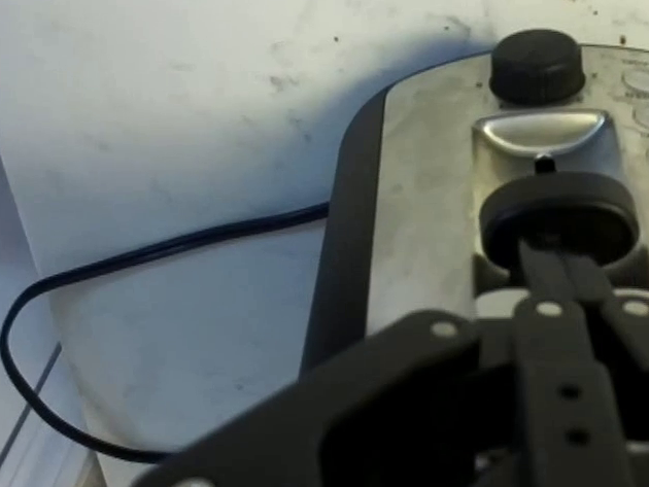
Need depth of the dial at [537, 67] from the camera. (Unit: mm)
214
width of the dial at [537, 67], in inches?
1.0
